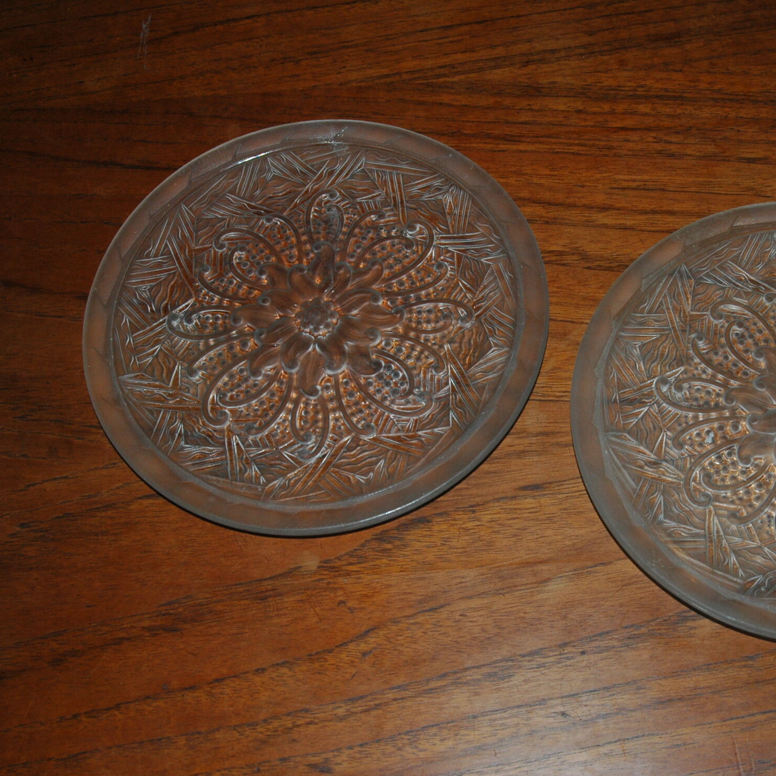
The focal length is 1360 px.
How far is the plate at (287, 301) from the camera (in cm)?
82.6
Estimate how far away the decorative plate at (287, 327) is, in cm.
82.6
